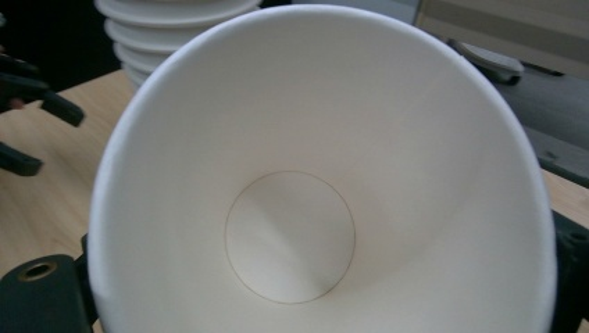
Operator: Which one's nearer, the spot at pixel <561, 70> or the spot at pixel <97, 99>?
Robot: Looks like the spot at pixel <97, 99>.
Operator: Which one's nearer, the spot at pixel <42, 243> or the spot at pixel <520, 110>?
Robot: Looks like the spot at pixel <42, 243>.
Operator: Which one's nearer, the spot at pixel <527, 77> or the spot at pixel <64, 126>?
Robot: Looks like the spot at pixel <64, 126>.
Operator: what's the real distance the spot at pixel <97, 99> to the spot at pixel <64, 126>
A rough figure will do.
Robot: That's roughly 3 inches.
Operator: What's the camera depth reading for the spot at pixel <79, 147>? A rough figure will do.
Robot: I'd estimate 16 inches.
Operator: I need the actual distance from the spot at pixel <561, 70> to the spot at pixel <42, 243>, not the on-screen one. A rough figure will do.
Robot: About 66 inches, straight-line.
